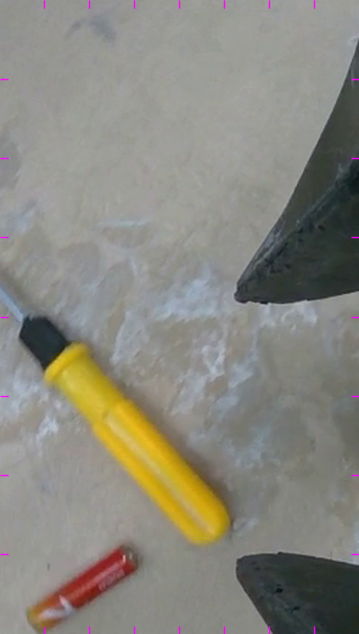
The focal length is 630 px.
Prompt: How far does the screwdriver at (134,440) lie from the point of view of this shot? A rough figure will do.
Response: Around 20 centimeters

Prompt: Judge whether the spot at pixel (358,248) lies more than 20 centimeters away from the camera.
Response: No

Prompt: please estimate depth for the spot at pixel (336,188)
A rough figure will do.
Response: Around 9 centimeters

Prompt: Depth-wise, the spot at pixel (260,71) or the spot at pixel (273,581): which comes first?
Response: The spot at pixel (273,581)

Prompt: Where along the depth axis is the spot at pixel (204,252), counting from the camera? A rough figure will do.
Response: Around 23 centimeters

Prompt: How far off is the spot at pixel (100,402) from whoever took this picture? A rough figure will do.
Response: Around 21 centimeters

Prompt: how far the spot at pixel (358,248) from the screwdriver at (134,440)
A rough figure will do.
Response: Around 12 centimeters

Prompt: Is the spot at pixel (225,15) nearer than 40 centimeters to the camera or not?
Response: Yes

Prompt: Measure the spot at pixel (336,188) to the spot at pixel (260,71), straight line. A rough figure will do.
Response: Around 17 centimeters

